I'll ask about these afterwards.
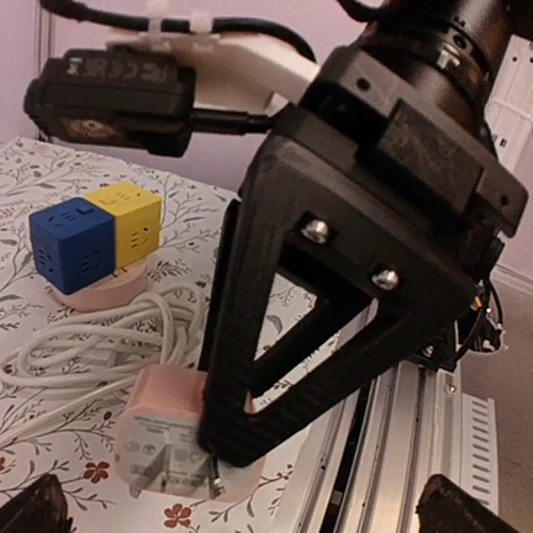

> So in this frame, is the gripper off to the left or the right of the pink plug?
right
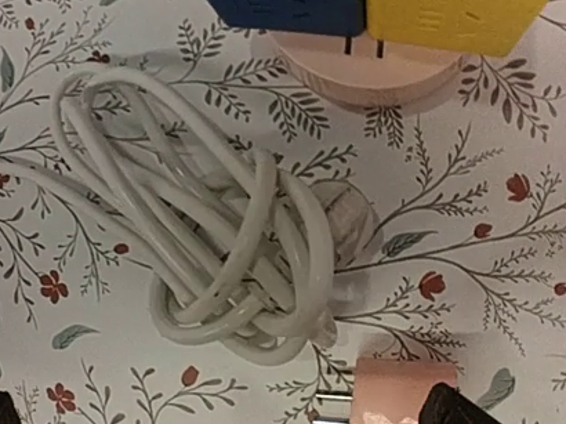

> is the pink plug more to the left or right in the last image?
right
